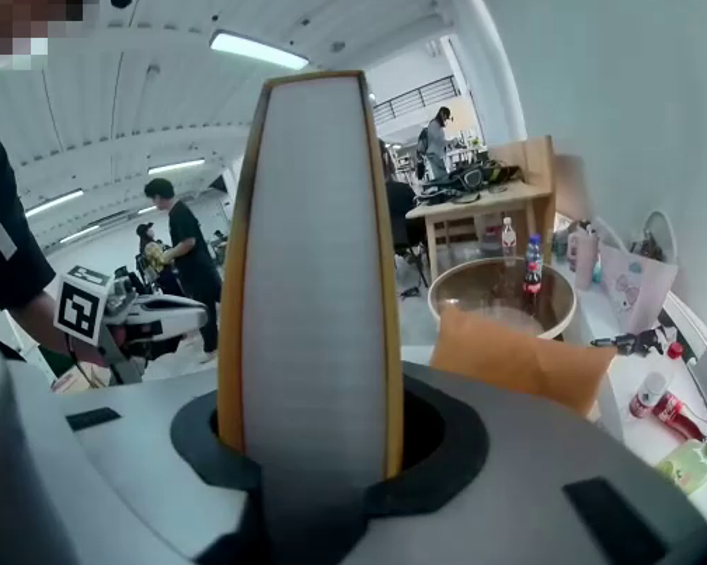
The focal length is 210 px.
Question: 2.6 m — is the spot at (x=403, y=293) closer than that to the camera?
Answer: Yes.

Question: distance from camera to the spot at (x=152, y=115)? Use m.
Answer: 1.50

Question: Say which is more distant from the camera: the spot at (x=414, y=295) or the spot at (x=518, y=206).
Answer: spot at (x=414, y=295)

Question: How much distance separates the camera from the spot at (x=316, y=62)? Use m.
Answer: 1.92

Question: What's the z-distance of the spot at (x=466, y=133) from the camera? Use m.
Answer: 3.55

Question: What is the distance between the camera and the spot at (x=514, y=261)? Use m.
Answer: 0.90

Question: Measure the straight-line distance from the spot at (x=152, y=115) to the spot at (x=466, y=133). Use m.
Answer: 5.41

